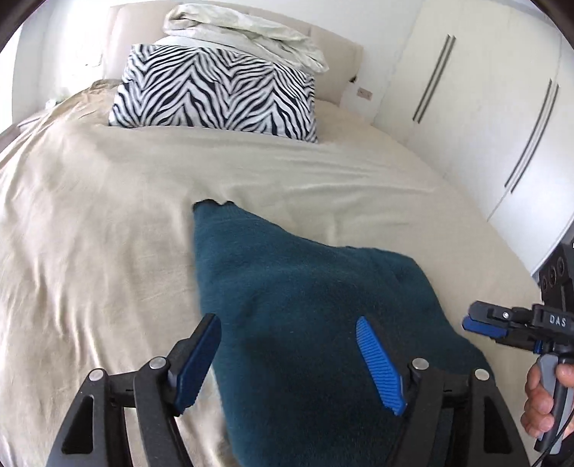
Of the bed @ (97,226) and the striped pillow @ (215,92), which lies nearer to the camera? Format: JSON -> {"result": "bed"}
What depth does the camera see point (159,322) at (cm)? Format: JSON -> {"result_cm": 16.9}
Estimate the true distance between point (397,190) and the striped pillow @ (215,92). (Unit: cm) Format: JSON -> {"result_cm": 55.0}
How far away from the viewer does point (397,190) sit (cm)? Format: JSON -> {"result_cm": 55.3}
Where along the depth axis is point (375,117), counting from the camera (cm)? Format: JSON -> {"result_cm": 209.4}
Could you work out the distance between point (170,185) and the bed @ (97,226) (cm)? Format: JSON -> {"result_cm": 12.8}
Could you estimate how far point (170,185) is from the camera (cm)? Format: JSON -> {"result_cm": 31.2}
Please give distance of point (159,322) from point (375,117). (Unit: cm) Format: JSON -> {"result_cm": 253.0}
